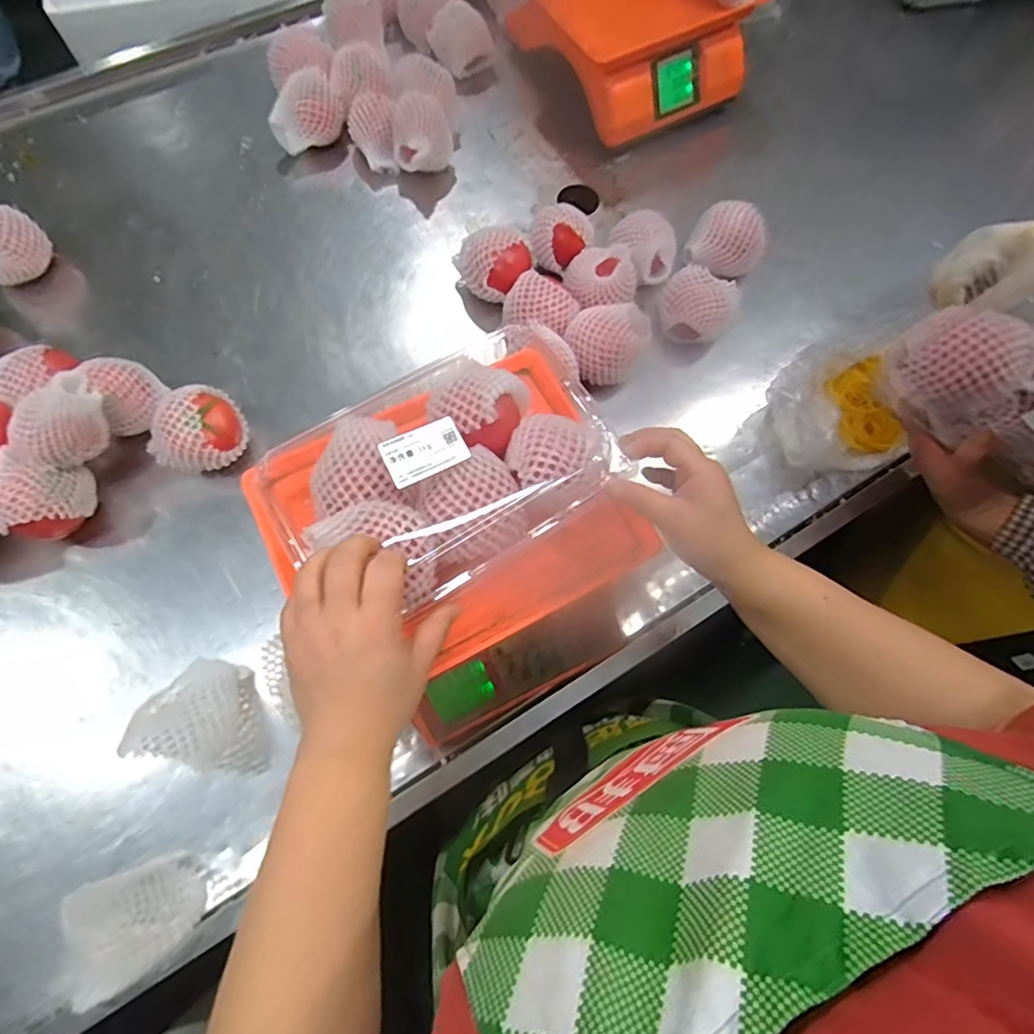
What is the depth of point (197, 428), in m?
0.569
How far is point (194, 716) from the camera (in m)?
0.477
